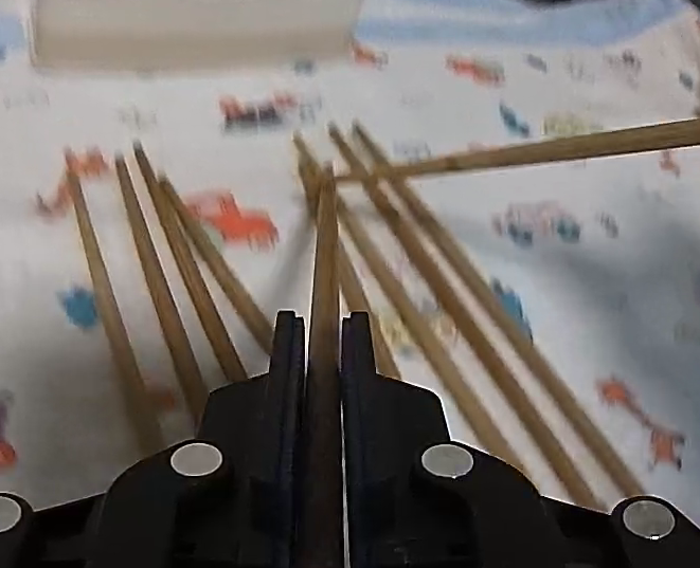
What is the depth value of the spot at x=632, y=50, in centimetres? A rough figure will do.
52

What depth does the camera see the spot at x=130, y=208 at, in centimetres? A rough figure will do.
25

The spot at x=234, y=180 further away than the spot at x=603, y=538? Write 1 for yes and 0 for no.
1

